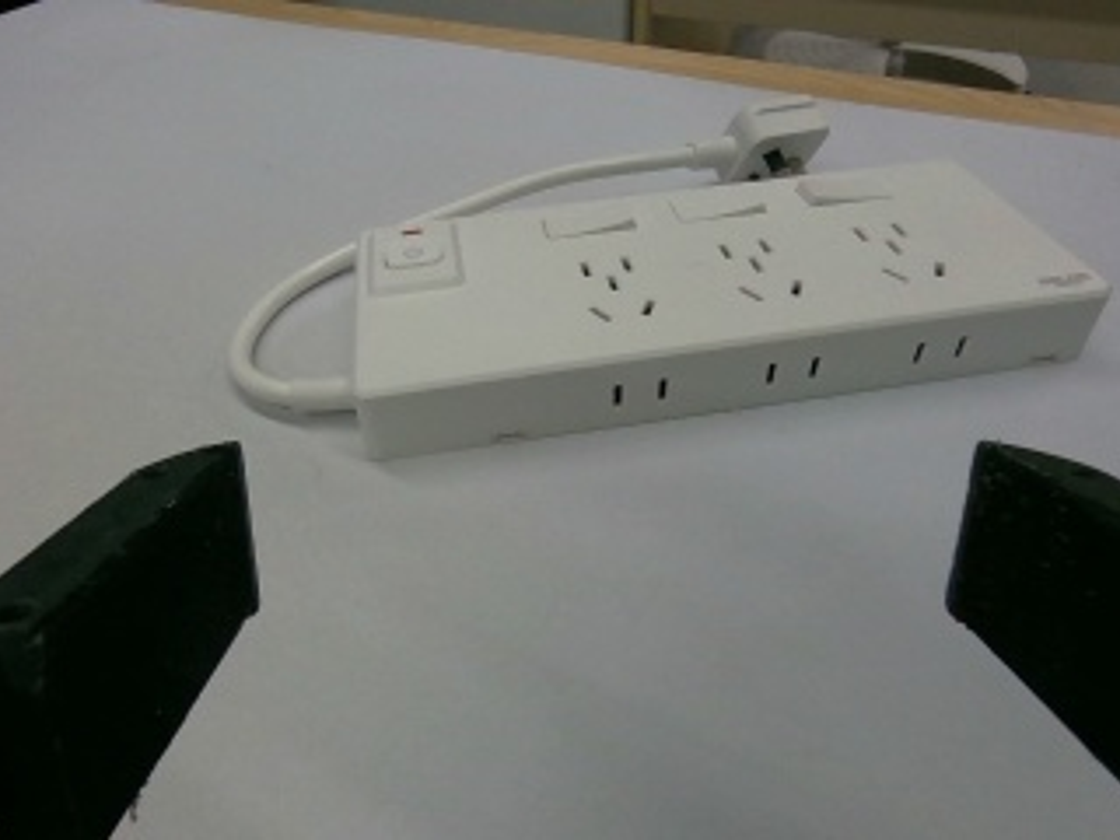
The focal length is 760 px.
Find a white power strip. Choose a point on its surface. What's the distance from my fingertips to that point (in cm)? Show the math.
Where the fingertips would meet: pixel (590, 463), depth: about 11.2 cm
White power strip: pixel (715, 299), depth: about 21.8 cm
Ahead = object depth - fingertip depth = 21.8 - 11.2 = 10.6 cm
Right of the fingertips: about 4.4 cm
Down from the fingertips: about -4.1 cm
Distance = sqrt(ahead^2 + right^2 + down^2) = sqrt(10.6^2 + 4.4^2 + (-4.1)^2) = 12.2 cm
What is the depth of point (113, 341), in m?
0.260
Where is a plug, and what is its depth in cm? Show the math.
Pixel: (775, 131)
Edge pixels: (733, 142), (826, 131)
Size in pixels = sqrt((826 - 733)^2 + (142 - 131)^2) = 94 px
Actual size: about 3.6 cm
Depth = focal length * actual size / size in pixels = 760 * 3.6 / 94 = 29.1 cm
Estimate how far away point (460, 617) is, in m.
0.175
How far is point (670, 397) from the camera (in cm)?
21.3
